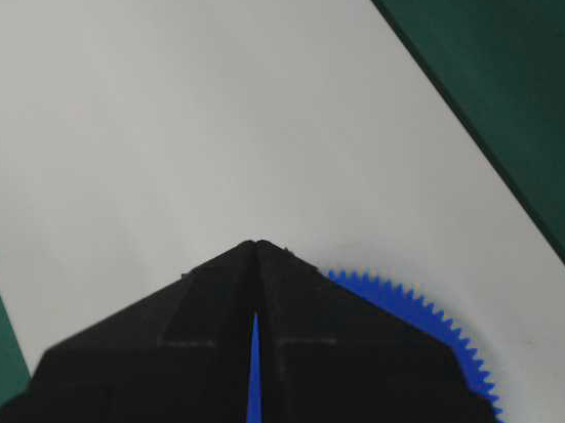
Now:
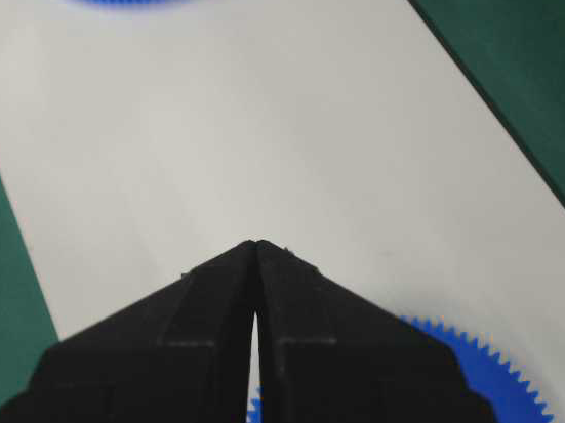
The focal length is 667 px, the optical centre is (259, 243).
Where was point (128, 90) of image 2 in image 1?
[83, 81]
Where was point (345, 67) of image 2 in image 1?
[302, 58]
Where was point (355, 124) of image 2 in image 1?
[312, 116]
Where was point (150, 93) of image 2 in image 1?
[105, 84]
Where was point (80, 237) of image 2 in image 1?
[35, 231]
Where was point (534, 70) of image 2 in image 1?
[489, 61]
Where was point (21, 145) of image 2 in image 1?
out of view
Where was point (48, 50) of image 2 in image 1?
[0, 39]
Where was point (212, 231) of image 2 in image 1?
[170, 225]
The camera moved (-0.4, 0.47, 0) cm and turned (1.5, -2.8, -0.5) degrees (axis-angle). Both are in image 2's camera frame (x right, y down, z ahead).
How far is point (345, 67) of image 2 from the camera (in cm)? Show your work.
Match in image 1: (302, 58)
Lens distortion: small
With the camera's turn undone = (302, 58) rotated by (-1.5, 2.8, 0.5) degrees = (336, 76)
Parallax in x = 336 - 345 = -9 px, too small to triangulate
Depth: about 33.3 cm
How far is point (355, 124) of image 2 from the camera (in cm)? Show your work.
Match in image 1: (312, 116)
Lens distortion: small
With the camera's turn undone = (312, 116) rotated by (-1.5, 2.8, 0.5) degrees = (346, 134)
Parallax in y = 134 - 124 = 10 px
Pixels from centre = 134 - 243 = -109 px
Depth = (focal length * move down - pixels from centre * move ahead) / parallax = (667 * 0.47 - (-109) * 0) / 10 = (313.49 - 0) / 10 = 313.49 / 10 = 31.3 cm
